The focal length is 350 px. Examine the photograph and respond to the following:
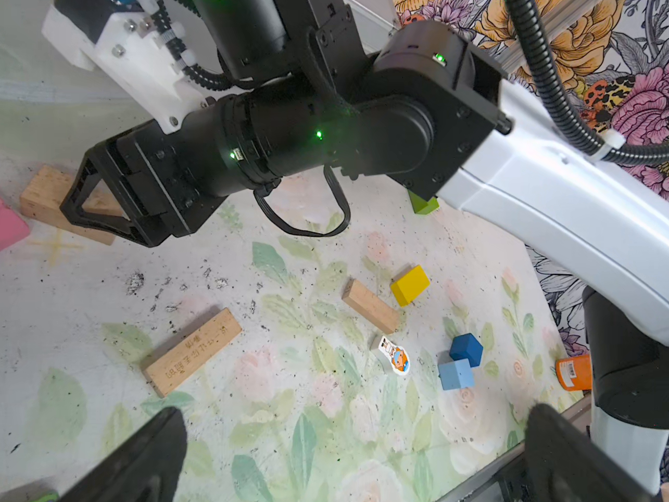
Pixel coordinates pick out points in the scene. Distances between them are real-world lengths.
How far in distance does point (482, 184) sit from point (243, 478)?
281 mm

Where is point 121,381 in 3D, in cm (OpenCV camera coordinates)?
(-15.6, 8.9, 27.9)

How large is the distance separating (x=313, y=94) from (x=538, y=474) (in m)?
0.184

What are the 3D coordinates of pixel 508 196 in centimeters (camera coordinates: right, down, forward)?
(9.5, -2.9, 18.3)

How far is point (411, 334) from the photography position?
46.0cm

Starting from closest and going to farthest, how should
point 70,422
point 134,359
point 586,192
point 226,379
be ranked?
1. point 586,192
2. point 70,422
3. point 134,359
4. point 226,379

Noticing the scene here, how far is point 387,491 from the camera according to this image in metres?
0.366

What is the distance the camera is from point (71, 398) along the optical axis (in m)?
0.261

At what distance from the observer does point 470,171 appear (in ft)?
0.585

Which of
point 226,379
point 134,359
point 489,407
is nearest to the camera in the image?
point 134,359

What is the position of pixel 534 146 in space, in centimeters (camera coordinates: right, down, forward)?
(10.2, -5.0, 16.8)

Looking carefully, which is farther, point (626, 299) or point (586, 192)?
point (626, 299)

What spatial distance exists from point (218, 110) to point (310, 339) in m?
0.234

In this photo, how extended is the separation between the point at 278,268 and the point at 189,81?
196mm

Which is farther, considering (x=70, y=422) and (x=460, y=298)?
(x=460, y=298)

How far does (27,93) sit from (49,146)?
1.92 inches

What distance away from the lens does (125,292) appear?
0.299 metres

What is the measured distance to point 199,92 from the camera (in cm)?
24.2

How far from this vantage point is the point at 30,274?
270 millimetres

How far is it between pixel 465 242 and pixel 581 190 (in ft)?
1.490

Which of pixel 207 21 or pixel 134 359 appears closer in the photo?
pixel 207 21

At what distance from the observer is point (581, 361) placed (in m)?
0.599

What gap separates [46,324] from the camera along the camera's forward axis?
0.266m
